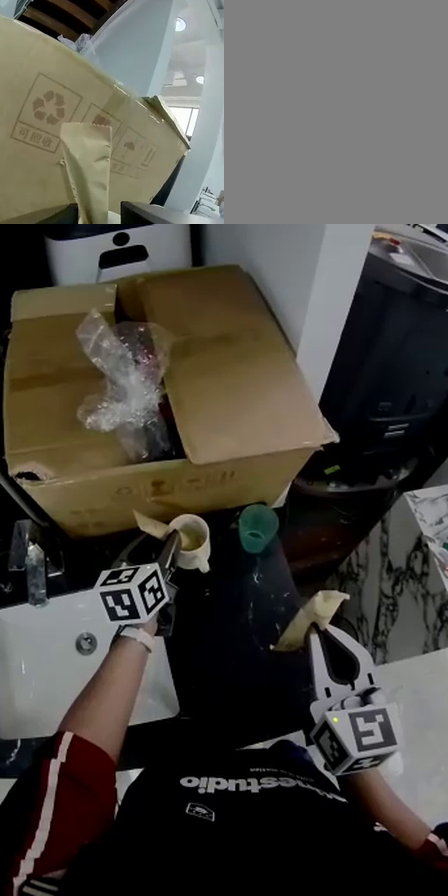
Depth estimate for the point at [108, 109], please.
=> 0.154m
Depth estimate for the point at [27, 103], please.
=> 0.105m
Depth estimate for the point at [19, 44], please.
=> 0.097m
Depth estimate for the point at [82, 79], please.
=> 0.133m
Depth estimate for the point at [5, 51], please.
=> 0.091m
